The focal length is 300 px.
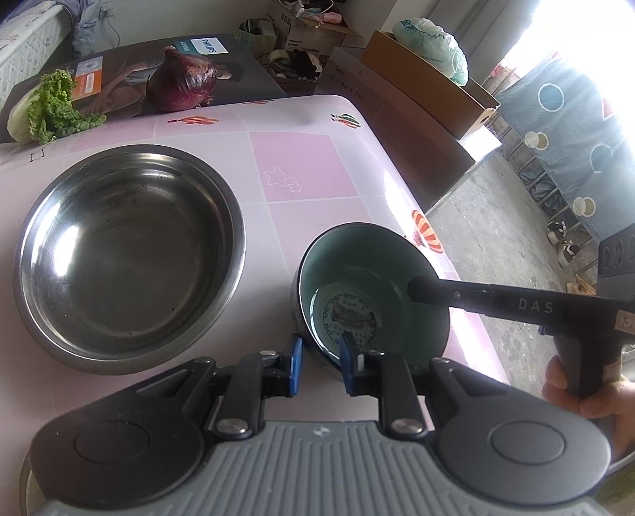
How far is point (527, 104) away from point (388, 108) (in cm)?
167.9

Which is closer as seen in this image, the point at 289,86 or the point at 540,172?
the point at 289,86

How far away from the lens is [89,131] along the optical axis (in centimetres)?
24.9

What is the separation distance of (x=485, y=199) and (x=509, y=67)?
1335mm

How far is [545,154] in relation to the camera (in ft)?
5.027

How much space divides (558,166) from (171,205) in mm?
2289

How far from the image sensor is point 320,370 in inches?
8.21

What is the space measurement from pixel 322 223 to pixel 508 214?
1.624 meters

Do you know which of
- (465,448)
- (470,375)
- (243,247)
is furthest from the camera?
(243,247)

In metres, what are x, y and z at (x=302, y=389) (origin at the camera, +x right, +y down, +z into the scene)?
(-0.013, 0.083, 0.198)

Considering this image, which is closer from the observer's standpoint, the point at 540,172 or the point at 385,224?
the point at 385,224

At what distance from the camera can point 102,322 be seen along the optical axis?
0.162m

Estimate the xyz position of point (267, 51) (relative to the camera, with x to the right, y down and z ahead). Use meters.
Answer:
(-0.250, -1.034, 1.096)

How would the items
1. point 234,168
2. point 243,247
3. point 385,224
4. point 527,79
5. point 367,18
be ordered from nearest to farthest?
point 243,247 → point 234,168 → point 385,224 → point 367,18 → point 527,79

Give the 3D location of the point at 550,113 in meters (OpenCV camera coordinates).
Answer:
(1.610, -1.103, 1.367)

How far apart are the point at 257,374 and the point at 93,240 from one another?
19.0cm

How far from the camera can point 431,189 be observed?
0.797 m

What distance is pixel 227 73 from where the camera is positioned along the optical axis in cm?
43.0

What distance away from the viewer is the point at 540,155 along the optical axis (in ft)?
5.168

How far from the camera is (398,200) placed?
1.074 ft

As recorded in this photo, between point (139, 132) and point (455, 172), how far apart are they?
736 mm

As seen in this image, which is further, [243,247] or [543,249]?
[543,249]

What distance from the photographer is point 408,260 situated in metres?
0.197
